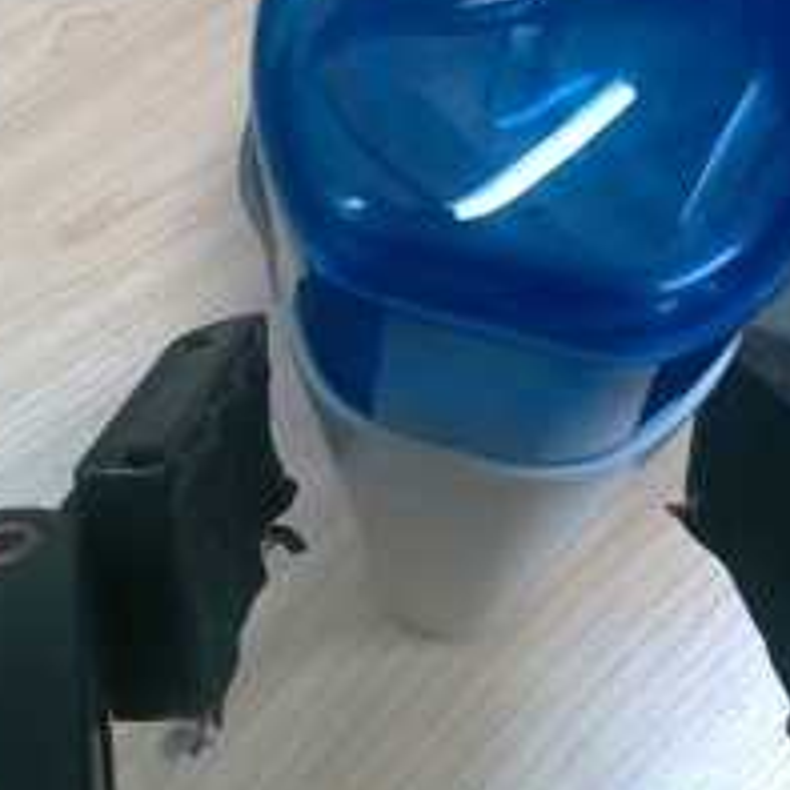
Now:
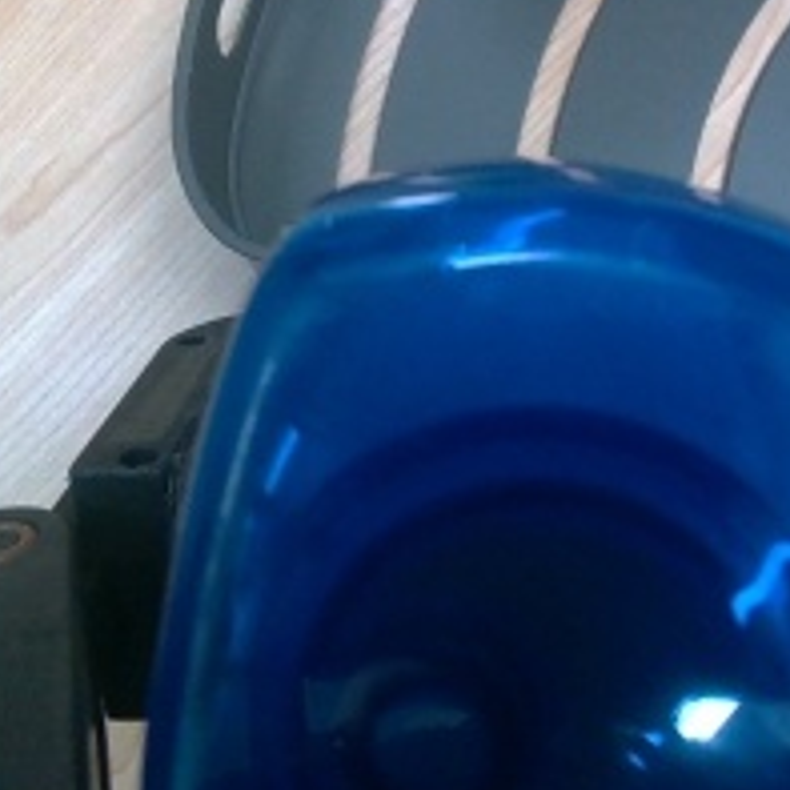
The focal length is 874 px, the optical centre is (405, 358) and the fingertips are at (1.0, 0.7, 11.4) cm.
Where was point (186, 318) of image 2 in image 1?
[199, 326]
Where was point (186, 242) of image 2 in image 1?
[222, 276]
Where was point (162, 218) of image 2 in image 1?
[209, 250]
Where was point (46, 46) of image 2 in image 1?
[137, 102]
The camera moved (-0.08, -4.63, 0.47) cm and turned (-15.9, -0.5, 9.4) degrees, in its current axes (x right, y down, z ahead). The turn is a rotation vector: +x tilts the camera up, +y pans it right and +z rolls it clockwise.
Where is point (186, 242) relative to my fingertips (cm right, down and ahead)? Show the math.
In image 1: (222, 276)
Lens distortion: small
With the camera's turn undone = (222, 276) rotated by (15.9, 0.5, -9.4) degrees = (186, 53)
Shift in y = 53 − 242 = -189 px
Pixels from centre = 53 − 358 = -305 px
Depth = (focal length × move down − pixels from centre × move ahead) / shift = (874 × (-4.63) − (-305) × 0.47) / (-189) = (-4046.62 − (-143.35)) / (-189) = -3903.27 / (-189) = 20.7 cm
Right of the camera = (x − centre x) × depth / focal length = (186 − 405) × 20.7 / 874 = -5.2 cm
Down from the camera = (y − centre y) × depth / focal length = (242 − 358) × 20.7 / 874 = -2.7 cm
Offset = (right, down, depth) − fingertips = (-5.2, -2.7, 20.7) − (1.0, 0.7, 11.4) = (-6.2, -3.4, 9.3) cm
Between the fingers? no
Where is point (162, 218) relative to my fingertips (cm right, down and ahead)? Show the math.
In image 1: (209, 250)
Lens distortion: small
With the camera's turn undone = (209, 250) rotated by (15.9, 0.5, -9.4) degrees = (166, 26)
Shift in y = 26 − 218 = -192 px
Pixels from centre = 26 − 358 = -332 px
Depth = (focal length × move down − pixels from centre × move ahead) / shift = (874 × (-4.63) − (-332) × 0.47) / (-192) = (-4046.62 − (-156.04)) / (-192) = -3890.58 / (-192) = 20.3 cm
Right of the camera = (x − centre x) × depth / focal length = (162 − 405) × 20.3 / 874 = -5.6 cm
Down from the camera = (y − centre y) × depth / focal length = (218 − 358) × 20.3 / 874 = -3.3 cm
Offset = (right, down, depth) − fingertips = (-5.6, -3.3, 20.3) − (1.0, 0.7, 11.4) = (-6.6, -4.0, 8.9) cm
Between the fingers? no
